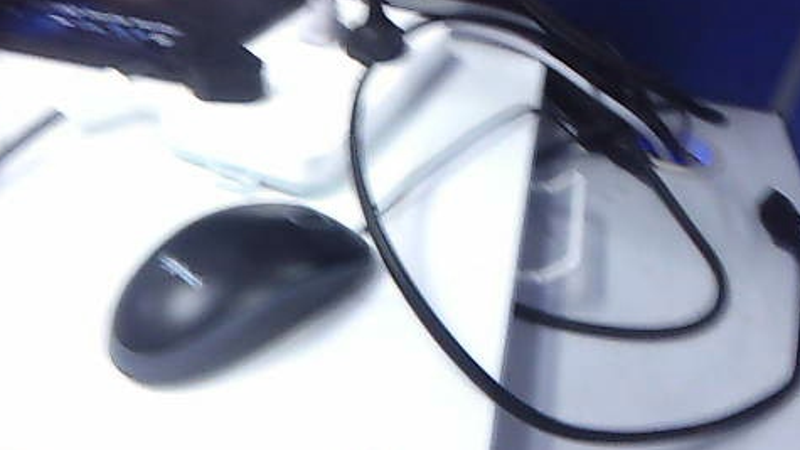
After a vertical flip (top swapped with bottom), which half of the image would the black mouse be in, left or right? left
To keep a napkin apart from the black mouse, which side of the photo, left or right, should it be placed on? right
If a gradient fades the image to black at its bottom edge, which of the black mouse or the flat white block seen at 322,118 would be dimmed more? the black mouse
